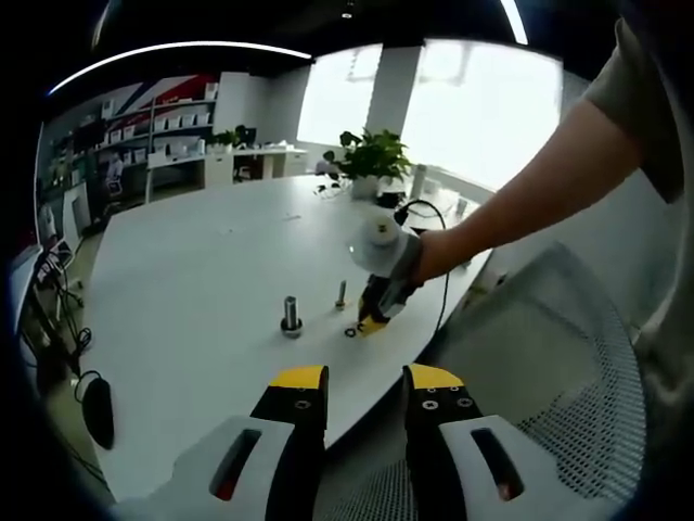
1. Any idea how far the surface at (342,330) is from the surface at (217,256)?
Approx. 36.3 centimetres.
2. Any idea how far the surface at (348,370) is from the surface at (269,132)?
Approx. 552.4 centimetres.
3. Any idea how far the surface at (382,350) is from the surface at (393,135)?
Approx. 97.0 centimetres.
